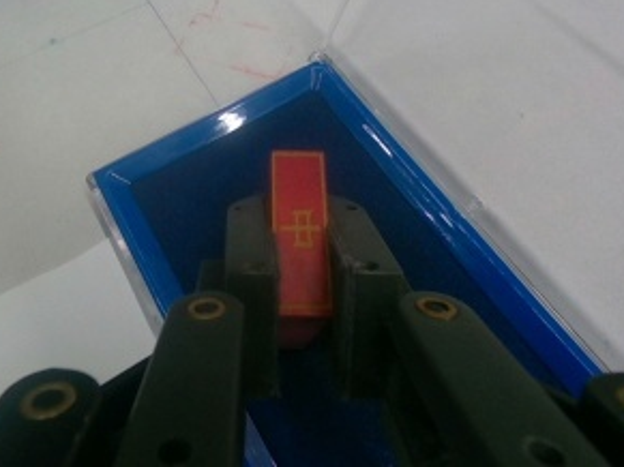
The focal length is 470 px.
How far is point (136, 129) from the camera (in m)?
0.166
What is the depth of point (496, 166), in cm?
15.0
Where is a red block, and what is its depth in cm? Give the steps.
Pixel: (299, 176)
Opposite edges: (296, 150), (304, 342)
Size in the image = sqrt((304 - 296)**2 + (342 - 150)**2) = 192 px
Real size ~ 4.0 cm
Distance = focal length * real size / size in the image = 470 * 4.0 / 192 = 9.8 cm
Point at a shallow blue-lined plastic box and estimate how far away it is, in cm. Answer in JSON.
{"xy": [166, 191], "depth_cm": 13.5}
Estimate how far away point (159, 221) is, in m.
0.131
